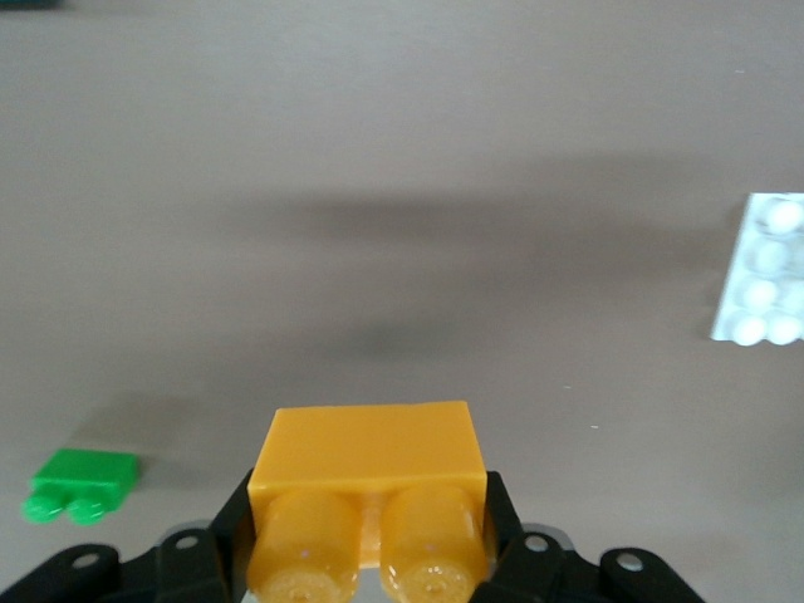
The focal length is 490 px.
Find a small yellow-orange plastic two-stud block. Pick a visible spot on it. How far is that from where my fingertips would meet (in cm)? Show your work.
Where the fingertips would meet: at (375, 491), depth: about 16.4 cm
Small yellow-orange plastic two-stud block: at (358, 486), depth: about 12.7 cm
Ahead = object depth - fingertip depth = 12.7 - 16.4 = -3.7 cm
Right of the fingertips: about -0.2 cm
Down from the fingertips: about -1.5 cm
Distance = sqrt(ahead^2 + right^2 + down^2) = sqrt((-3.7)^2 + (-0.2)^2 + (-1.5)^2) = 4.0 cm
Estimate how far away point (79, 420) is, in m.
0.408
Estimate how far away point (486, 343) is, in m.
0.411
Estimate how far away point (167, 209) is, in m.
0.348
